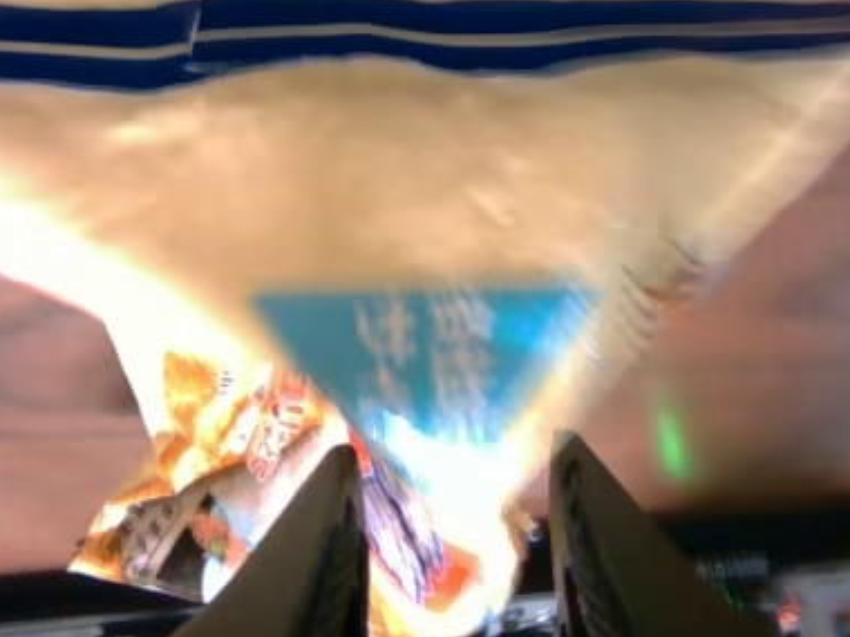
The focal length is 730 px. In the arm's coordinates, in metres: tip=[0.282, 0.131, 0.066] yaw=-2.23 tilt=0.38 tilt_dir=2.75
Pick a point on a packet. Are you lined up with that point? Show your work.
Packet: at (376, 179)
Going straight down, the gripper lands at: (397, 129)
Offset right in the picture ≈ -0.004 m
Offset up in the picture ≈ -0.012 m
Picture right, in the arm's axes = (cos(yaw), sin(yaw)) = (cos(-2.23), sin(-2.23)) = (-0.612, -0.790)
Picture up, in the arm's axes = (-sin(yaw), cos(yaw)) = (0.790, -0.612)
Move = offset right * picture right + offset up * picture up = -0.004 * (-0.612, -0.790) + (-0.012) * (0.790, -0.612) = (-0.007, 0.011) m
Goal = tip + move = (0.282, 0.131) + (-0.007, 0.011) = (0.275, 0.142) m
Length of the move = sqrt((-0.007)^2 + 0.011^2) = 0.013 m
Lined up (within 0.02 m)? 0.013 < 0.02, so yes
